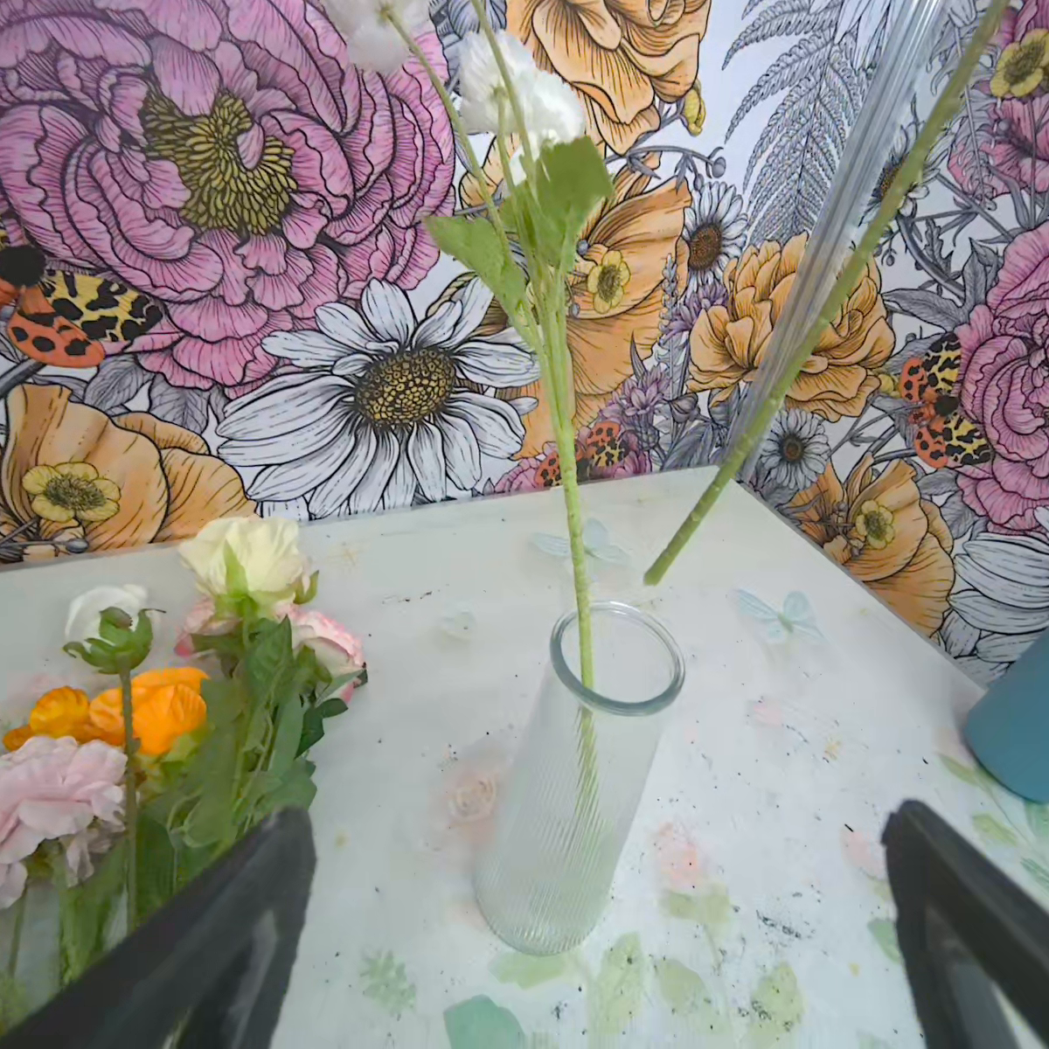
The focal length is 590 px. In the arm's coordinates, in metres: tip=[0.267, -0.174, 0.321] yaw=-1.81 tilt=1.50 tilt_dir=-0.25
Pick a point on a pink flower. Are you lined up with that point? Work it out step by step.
Pink flower: pixel (48, 792)
Where the gripper would land if it went straight down: below the image
Error right in the image ≈ -0.225 m
Error up in the image ≈ 0.133 m
Image right, in the arm's axes = (cos(yaw), sin(yaw)) = (cos(-1.81), sin(-1.81)) = (-0.237, -0.972)
Image up, in the arm's axes = (-sin(yaw), cos(yaw)) = (0.972, -0.237)
Move = error right · image right + error up · image up = -0.225 · (-0.237, -0.972) + 0.133 · (0.972, -0.237) = (0.183, 0.187) m
Target = tip + move = (0.267, -0.174) + (0.183, 0.187) = (0.450, 0.013) m
Length of the move = √(0.183² + 0.187²) = 0.262 m
Lined up (within 0.02 m)? 0.262 ≥ 0.02, so no
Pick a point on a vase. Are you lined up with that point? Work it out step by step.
Vase: pixel (590, 737)
Where the gripper would land if it went straight down: below the image
Error right in the image ≈ 0.029 m
Error up in the image ≈ 0.126 m
Image right, in the arm's axes = (cos(yaw), sin(yaw)) = (cos(-1.81), sin(-1.81)) = (-0.237, -0.972)
Image up, in the arm's axes = (-sin(yaw), cos(yaw)) = (0.972, -0.237)
Move = error right · image right + error up · image up = 0.029 · (-0.237, -0.972) + 0.126 · (0.972, -0.237) = (0.116, -0.058) m
Target = tip + move = (0.267, -0.174) + (0.116, -0.058) = (0.383, -0.232) m
Length of the move = √(0.116² + (-0.058)²) = 0.130 m
Lined up (within 0.02 m)? 0.130 ≥ 0.02, so no
